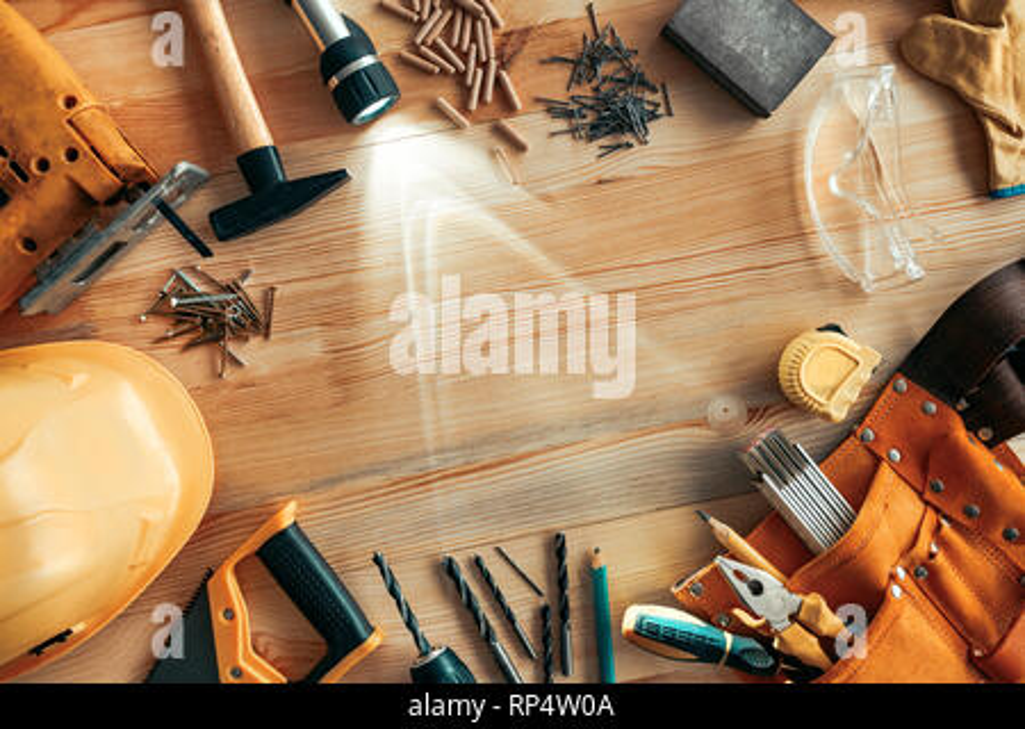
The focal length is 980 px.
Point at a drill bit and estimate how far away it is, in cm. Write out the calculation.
Pixel: (563, 609)
Edge pixels: (559, 534), (568, 675)
Span in the image = sqrt((568 - 559)^2 + (675 - 534)^2) = 141 px
Real span: about 11.4 cm
Depth = focal length * real span / span in the image = 980 * 11.4 / 141 = 79.2 cm
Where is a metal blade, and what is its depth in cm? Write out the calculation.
Pixel: (192, 650)
Edge pixels: (181, 682), (206, 584)
Span in the image = sqrt((206 - 181)^2 + (682 - 584)^2) = 101 px
Real span: about 8.0 cm
Depth = focal length * real span / span in the image = 980 * 8.0 / 101 = 77.6 cm
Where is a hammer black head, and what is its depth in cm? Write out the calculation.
Pixel: (269, 194)
Edge pixels: (210, 222), (342, 169)
Span in the image = sqrt((342 - 210)^2 + (222 - 169)^2) = 142 px
Real span: about 11.3 cm
Depth = focal length * real span / span in the image = 980 * 11.3 / 142 = 78.0 cm
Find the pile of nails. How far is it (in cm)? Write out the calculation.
Pixel: (210, 313)
Edge pixels: (153, 301), (269, 326)
Span in the image = sqrt((269 - 153)^2 + (326 - 301)^2) = 119 px
Real span: about 9.6 cm
Depth = focal length * real span / span in the image = 980 * 9.6 / 119 = 79.1 cm
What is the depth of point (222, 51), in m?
0.769
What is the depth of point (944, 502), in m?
0.774
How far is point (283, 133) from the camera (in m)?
0.805
